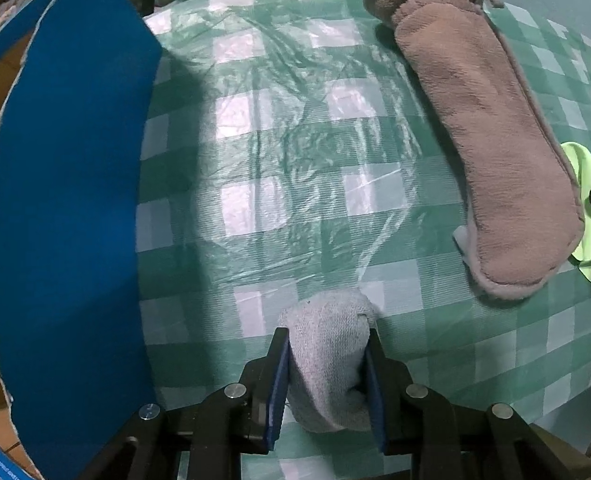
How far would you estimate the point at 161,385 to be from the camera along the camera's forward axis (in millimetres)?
159

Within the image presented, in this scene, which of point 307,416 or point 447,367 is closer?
point 307,416

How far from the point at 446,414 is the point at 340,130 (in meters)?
0.149

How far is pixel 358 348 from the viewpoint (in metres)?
0.096

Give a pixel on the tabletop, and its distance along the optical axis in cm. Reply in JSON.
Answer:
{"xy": [278, 142], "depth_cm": 16.1}

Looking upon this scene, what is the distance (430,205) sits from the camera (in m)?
0.153

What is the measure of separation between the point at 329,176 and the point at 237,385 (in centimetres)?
11.8

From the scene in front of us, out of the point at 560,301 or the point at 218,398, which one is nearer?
the point at 218,398

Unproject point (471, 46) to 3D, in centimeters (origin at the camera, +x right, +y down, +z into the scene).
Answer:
(9.6, -11.5, 11.5)

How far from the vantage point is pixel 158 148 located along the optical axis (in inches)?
6.54

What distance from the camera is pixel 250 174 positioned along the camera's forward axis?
16.1cm

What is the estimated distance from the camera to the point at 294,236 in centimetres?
15.8

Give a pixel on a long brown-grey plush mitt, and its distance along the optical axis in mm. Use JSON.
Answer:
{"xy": [490, 142], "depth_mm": 122}

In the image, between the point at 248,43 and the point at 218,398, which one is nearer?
the point at 218,398

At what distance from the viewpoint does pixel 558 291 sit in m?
0.142

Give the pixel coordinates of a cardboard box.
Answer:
(66,227)

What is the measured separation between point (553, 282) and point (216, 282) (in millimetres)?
229

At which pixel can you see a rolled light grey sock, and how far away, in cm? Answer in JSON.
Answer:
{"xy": [330, 363], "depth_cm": 9.3}

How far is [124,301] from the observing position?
0.145 metres

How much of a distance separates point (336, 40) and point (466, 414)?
0.213 meters

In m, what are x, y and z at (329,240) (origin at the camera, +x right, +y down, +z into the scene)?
(0.018, 0.000, 0.156)
